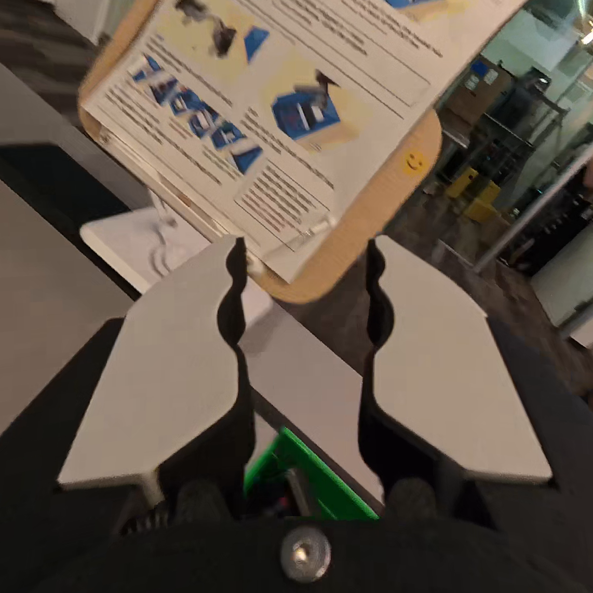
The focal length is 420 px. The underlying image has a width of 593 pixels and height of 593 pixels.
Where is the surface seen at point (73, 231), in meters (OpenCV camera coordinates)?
(-0.268, -0.081, 0.508)

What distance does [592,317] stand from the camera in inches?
140.69

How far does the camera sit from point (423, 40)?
0.363 metres

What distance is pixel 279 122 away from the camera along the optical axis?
0.394 meters

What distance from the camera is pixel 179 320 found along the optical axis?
9.4 cm

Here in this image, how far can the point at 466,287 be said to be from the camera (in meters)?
3.372

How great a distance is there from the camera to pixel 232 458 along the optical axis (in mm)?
77

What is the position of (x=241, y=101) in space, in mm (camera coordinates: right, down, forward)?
(-54, -195, 400)

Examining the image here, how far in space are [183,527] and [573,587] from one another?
4.6 cm

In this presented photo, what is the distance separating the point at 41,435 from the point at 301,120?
0.375 meters

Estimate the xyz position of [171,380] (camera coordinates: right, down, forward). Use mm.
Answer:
(-23, 15, 81)

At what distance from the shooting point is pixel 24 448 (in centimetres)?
7.0

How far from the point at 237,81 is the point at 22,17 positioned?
3.177 meters

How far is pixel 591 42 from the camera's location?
4.142 meters

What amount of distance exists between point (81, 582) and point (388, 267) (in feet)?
0.279

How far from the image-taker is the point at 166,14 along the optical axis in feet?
1.333
